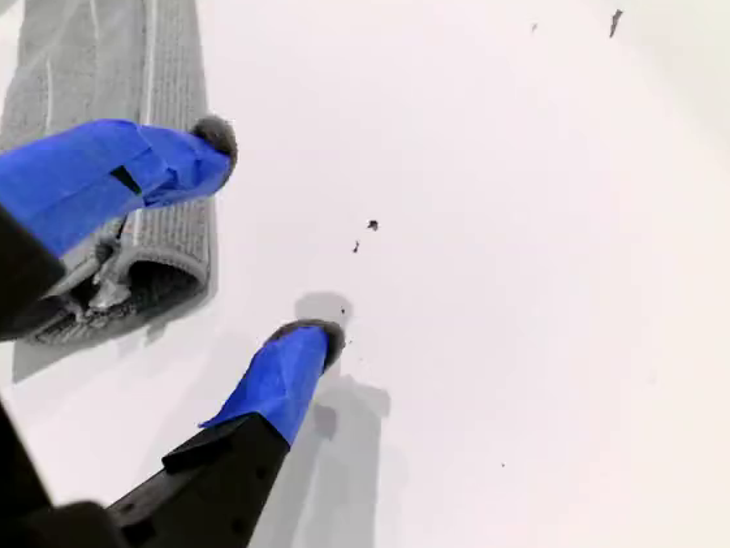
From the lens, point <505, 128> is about 5.8 inches away.
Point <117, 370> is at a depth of 7.1 inches.
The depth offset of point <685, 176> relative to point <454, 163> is -0.9 inches.
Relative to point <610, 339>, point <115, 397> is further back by 2.1 inches.
